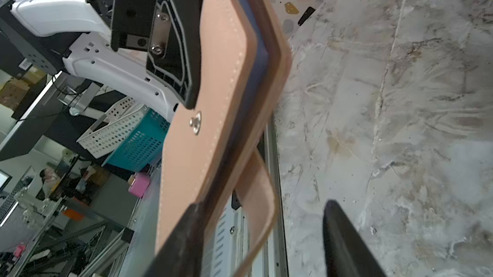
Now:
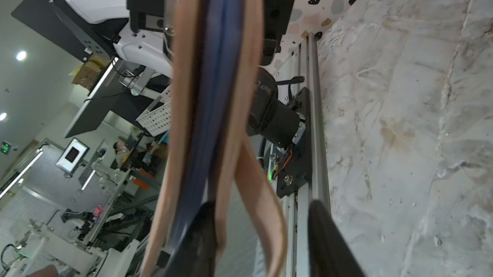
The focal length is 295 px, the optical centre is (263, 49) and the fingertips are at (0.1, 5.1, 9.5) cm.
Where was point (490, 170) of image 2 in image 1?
[412, 166]
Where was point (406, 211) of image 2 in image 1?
[348, 208]
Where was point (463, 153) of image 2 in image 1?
[392, 154]
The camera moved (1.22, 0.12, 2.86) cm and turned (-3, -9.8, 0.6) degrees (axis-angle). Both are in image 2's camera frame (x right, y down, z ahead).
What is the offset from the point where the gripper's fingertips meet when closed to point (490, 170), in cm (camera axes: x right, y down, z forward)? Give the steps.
Match in image 1: (412, 166)
Lens distortion: small
Corrected for the turn = (412, 166) rotated by (3, 9.8, -0.6) degrees = (479, 158)
Disparity in y = 158 − 170 = -12 px
Pixels from centre = 158 − 49 = 109 px
Depth = (focal length × move down − pixels from centre × move ahead) / disparity = (295 × 0.12 − 109 × 2.86) / (-12) = (35.4 − 311.74) / (-12) = -276.34 / (-12) = 23.0 cm
Right of the camera ≈ 17.8 cm
Down from the camera ≈ 8.9 cm
From the fingertips = (right, down, depth) − fingertips = (17.8, 8.9, 23.0) − (0.1, 5.1, 9.5) = (17.7, 3.8, 13.5) cm
Between the fingers? no
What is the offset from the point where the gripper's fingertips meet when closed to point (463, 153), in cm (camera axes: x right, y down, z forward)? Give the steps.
Match in image 1: (392, 154)
Lens distortion: small
Corrected for the turn = (392, 154) rotated by (3, 9.8, -0.6) degrees = (456, 144)
Disparity in y = 144 − 153 = -9 px, too small to triangulate
Depth ≈ 25.2 cm
Right of the camera ≈ 17.2 cm
Down from the camera ≈ 8.3 cm
From the fingertips = (right, down, depth) − fingertips = (17.2, 8.3, 25.2) − (0.1, 5.1, 9.5) = (17.1, 3.2, 15.7) cm
Between the fingers? no
